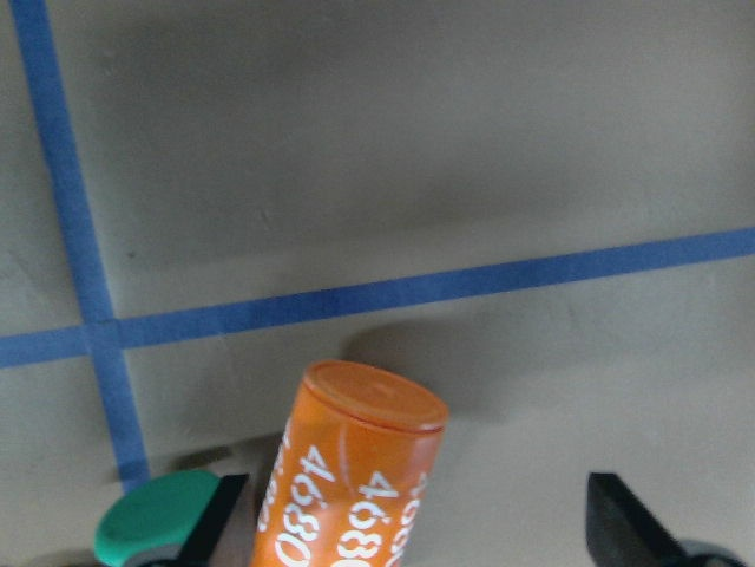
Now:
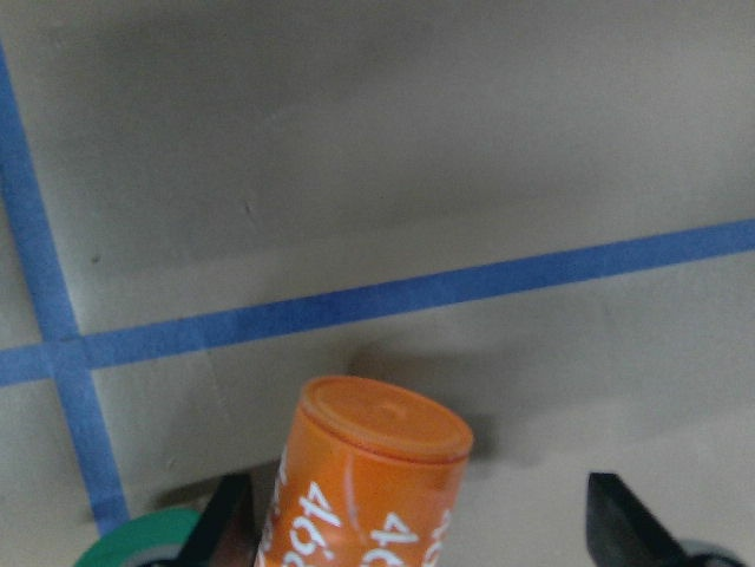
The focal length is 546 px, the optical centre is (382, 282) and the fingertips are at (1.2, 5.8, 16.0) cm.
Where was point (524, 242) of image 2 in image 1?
[502, 250]
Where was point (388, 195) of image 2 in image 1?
[386, 206]
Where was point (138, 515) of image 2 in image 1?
[158, 476]
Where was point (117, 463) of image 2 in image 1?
[142, 431]
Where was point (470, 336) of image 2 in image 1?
[452, 328]
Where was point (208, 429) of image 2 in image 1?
[221, 403]
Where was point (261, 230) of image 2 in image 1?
[274, 234]
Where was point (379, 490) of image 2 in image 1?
[368, 453]
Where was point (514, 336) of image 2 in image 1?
[491, 329]
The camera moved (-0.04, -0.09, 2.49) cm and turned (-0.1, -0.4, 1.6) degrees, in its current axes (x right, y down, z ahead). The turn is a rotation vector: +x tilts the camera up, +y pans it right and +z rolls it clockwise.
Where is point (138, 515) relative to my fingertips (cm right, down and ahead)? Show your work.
Match in image 1: (158, 476)
Lens distortion: small
Without the rotation = (158, 476) rotated by (0.1, 0.4, -1.6) degrees = (168, 480)
Disparity in y = 480 - 515 = -35 px
Pixels from centre = 480 - 282 = 198 px
Depth = (focal length * move down - pixels from centre * move ahead) / disparity = (546 * (-0.09) - 198 * 2.49) / (-35) = (-49.14 - 493.02) / (-35) = -542.16 / (-35) = 15.5 cm
Right of the camera = (x - centre x) * depth / focal length = (138 - 382) * 15.5 / 546 = -6.9 cm
Down from the camera = (y - centre y) * depth / focal length = (515 - 282) * 15.5 / 546 = 6.6 cm
Offset = (right, down, depth) - fingertips = (-6.9, 6.6, 15.5) - (1.2, 5.8, 16.0) = (-8.1, 0.8, -0.5) cm
Between the fingers? no
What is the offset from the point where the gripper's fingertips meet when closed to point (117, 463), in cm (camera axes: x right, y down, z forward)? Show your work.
Match in image 1: (142, 431)
Lens distortion: small
Without the rotation = (142, 431) rotated by (0.1, 0.4, -1.6) degrees = (151, 436)
Disparity in x = 151 - 117 = 34 px
Pixels from centre = 151 - 382 = -231 px
Depth = (focal length * move right - pixels from centre * move ahead) / disparity = (546 * (-0.04) - (-231) * 2.49) / 34 = (-21.84 - (-575.19)) / 34 = 553.35 / 34 = 16.3 cm
Right of the camera = (x - centre x) * depth / focal length = (117 - 382) * 16.3 / 546 = -7.9 cm
Down from the camera = (y - centre y) * depth / focal length = (463 - 282) * 16.3 / 546 = 5.4 cm
Offset = (right, down, depth) - fingertips = (-7.9, 5.4, 16.3) - (1.2, 5.8, 16.0) = (-9.1, -0.4, 0.3) cm
Between the fingers? no
